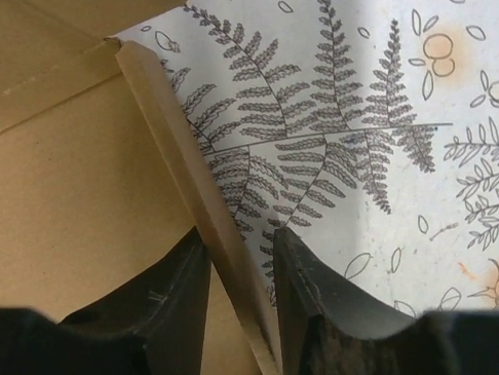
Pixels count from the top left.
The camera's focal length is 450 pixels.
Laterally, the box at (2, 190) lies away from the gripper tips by 8.5 centimeters left.
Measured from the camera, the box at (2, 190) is 15.7 centimeters away.
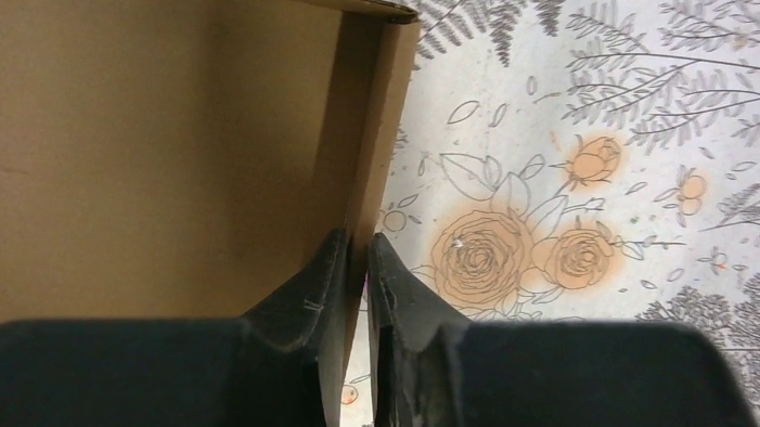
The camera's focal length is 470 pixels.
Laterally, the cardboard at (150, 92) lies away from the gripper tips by 6.5 centimeters left.
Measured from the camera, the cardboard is 14.7 centimeters away.
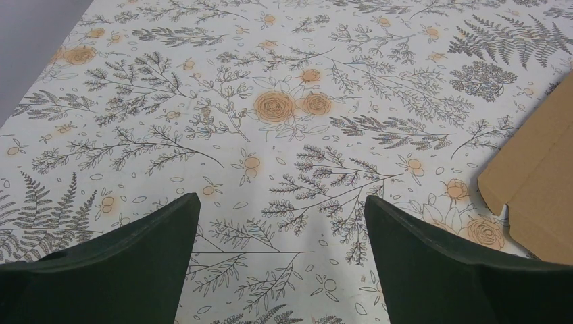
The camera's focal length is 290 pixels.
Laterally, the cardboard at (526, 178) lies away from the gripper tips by 20.1 centimeters right.
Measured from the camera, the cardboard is 24.0 centimeters away.
